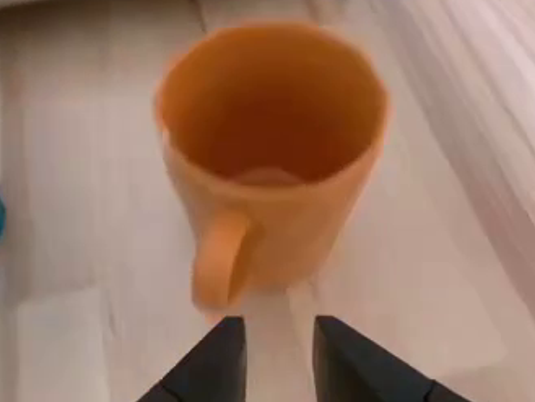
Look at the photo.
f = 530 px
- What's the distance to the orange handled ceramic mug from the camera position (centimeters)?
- 23.7 cm.
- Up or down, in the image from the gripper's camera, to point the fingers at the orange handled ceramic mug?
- Up.
